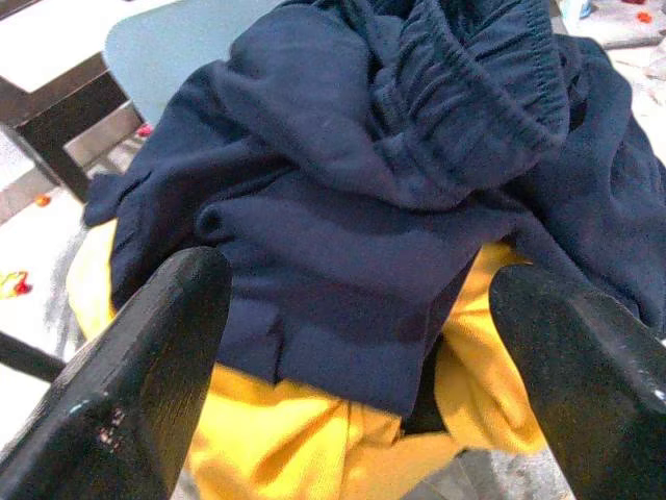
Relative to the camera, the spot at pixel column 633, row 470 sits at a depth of 6.0cm.
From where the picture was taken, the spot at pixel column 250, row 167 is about 17.6cm away.
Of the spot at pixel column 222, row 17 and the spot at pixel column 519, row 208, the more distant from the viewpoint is the spot at pixel column 222, row 17.
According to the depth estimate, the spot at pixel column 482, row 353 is 19.9cm from the camera.
